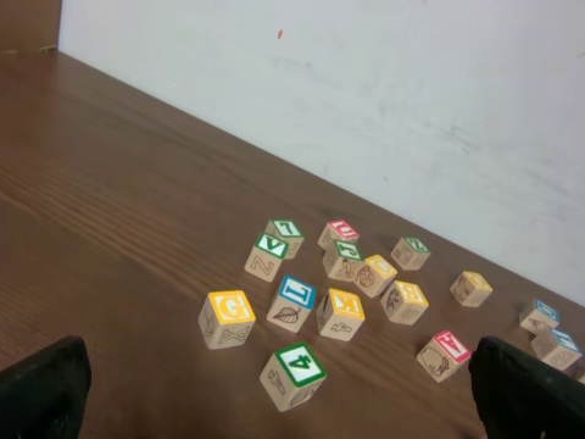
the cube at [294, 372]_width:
4 cm
